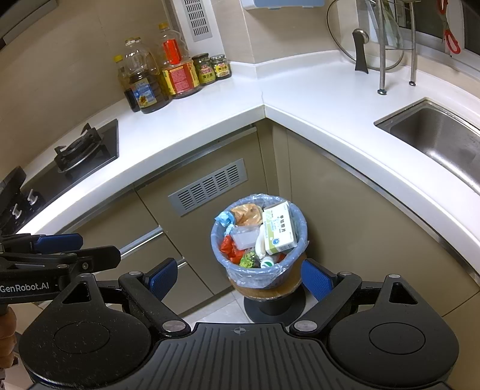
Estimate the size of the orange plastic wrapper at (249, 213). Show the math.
Real span ~ 7.6 cm
Edge pixels: (234, 215), (262, 213)
Apparent span = sqrt((262 - 234)**2 + (215 - 213)**2) = 28 px
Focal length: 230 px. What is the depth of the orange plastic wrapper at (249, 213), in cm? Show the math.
Depth = focal length * real span / apparent span = 230 * 7.6 / 28 = 62.4 cm
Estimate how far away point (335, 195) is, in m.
0.48
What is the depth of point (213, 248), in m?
0.55
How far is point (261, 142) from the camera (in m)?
0.61
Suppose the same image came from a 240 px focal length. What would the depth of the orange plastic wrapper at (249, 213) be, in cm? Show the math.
Depth = focal length * real span / apparent span = 240 * 7.6 / 28 = 65.1 cm
